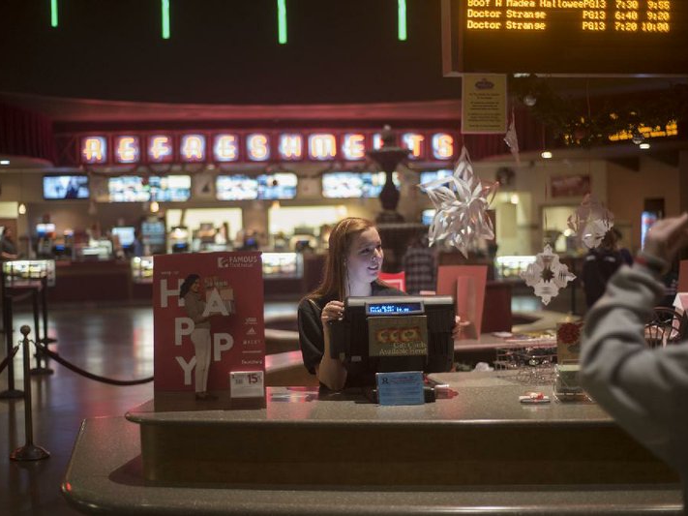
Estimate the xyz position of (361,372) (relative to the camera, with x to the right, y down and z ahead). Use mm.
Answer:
(70, 457, 4005)

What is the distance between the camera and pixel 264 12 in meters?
15.6

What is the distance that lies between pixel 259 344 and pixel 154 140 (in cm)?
1485

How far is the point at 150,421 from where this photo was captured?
370cm

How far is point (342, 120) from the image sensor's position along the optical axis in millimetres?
19375

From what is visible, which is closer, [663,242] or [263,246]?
[663,242]

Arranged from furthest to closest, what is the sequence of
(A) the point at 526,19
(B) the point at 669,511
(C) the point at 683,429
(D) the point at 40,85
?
(D) the point at 40,85, (A) the point at 526,19, (B) the point at 669,511, (C) the point at 683,429

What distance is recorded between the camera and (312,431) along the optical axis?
3651 millimetres

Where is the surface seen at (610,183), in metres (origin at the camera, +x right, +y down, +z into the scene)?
(5.87, -1.64, 22.13)

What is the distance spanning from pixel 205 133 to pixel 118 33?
3.35 m

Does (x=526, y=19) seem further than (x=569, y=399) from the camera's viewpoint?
Yes

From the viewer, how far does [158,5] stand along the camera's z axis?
15.4m

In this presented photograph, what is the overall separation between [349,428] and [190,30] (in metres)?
13.0

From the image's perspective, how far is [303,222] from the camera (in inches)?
906

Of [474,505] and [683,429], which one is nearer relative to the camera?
[683,429]

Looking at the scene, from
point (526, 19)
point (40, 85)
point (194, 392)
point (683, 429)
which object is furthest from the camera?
point (40, 85)

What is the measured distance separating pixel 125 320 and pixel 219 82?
4.42 m

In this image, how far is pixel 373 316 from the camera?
384cm

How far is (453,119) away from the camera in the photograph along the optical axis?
19505 mm

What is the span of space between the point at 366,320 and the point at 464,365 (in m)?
3.74

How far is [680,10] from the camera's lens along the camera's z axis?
5380 millimetres

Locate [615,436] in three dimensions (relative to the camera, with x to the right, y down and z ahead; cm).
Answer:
(99, 65, 364)

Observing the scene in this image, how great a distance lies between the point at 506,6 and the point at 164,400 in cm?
276
